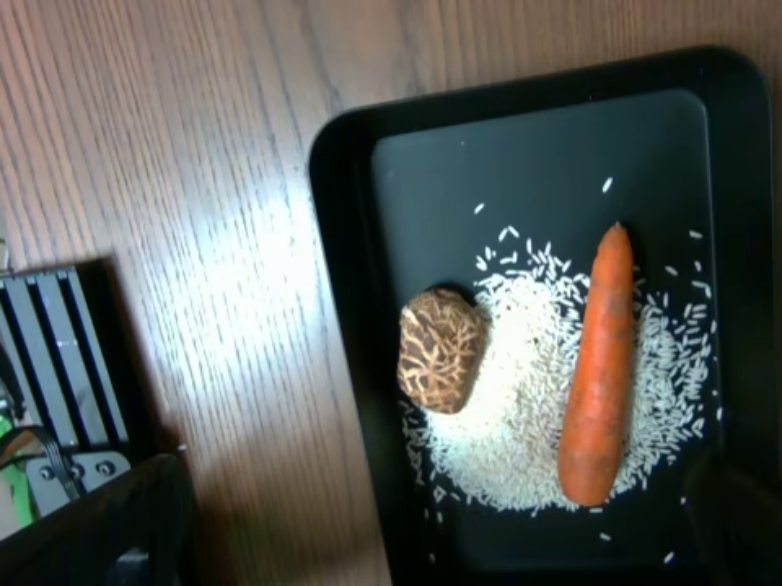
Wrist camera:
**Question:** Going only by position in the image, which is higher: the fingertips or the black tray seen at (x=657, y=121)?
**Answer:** In the image, the black tray seen at (x=657, y=121) appears higher than the fingertips.

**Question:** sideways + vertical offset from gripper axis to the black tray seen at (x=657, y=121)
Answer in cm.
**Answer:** Move 9.9 cm to the right and 3.8 cm up.

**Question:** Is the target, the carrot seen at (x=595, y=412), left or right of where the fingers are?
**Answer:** I'm going with right.

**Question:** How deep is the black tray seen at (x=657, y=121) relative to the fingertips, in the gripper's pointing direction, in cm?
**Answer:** The black tray seen at (x=657, y=121): 17.8 cm.

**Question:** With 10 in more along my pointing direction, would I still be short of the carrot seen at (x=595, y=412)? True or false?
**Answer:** false

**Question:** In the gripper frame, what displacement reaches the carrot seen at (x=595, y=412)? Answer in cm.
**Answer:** Measured from the fingertips in the tool frame, the carrot seen at (x=595, y=412) lies 7.5 cm to the right, 8.9 cm down and 13.0 cm forward.

